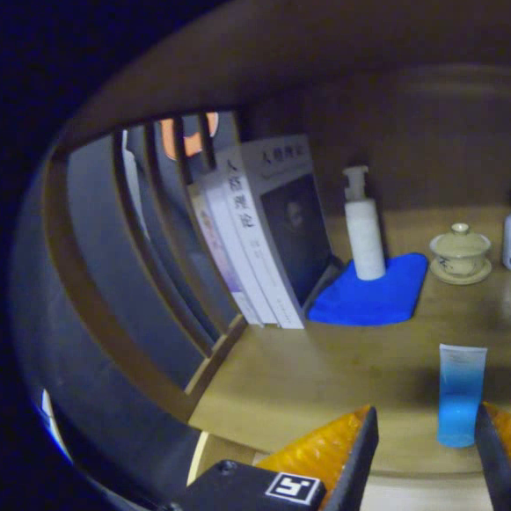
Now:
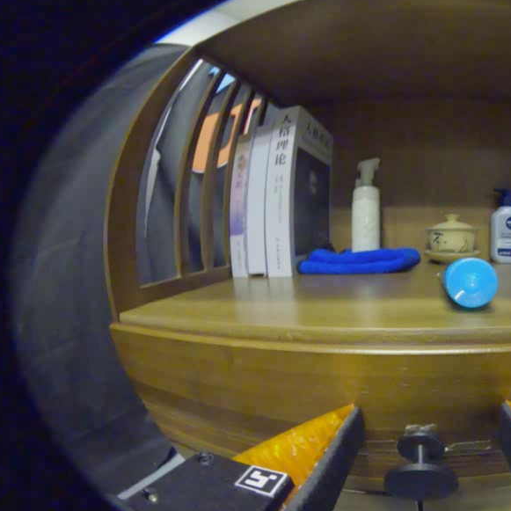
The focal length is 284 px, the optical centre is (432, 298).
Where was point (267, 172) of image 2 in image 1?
[239, 235]
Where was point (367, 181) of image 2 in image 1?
[358, 192]
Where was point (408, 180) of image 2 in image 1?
[407, 179]
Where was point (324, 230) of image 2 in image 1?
[322, 247]
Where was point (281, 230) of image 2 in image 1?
[280, 291]
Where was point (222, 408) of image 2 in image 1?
hidden
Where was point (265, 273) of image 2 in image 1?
[278, 324]
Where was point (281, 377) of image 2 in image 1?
hidden
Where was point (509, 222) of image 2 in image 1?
out of view
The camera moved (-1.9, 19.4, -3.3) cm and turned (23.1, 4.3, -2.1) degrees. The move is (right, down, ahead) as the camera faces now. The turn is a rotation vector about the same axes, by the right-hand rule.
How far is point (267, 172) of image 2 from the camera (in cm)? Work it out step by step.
Same point in image 1: (239, 235)
Lens distortion: too large to triangulate
Depth by eye ≈ 27.8 cm
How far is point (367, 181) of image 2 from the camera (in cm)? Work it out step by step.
Same point in image 1: (358, 192)
Lens distortion: too large to triangulate
Depth by eye ≈ 41.0 cm
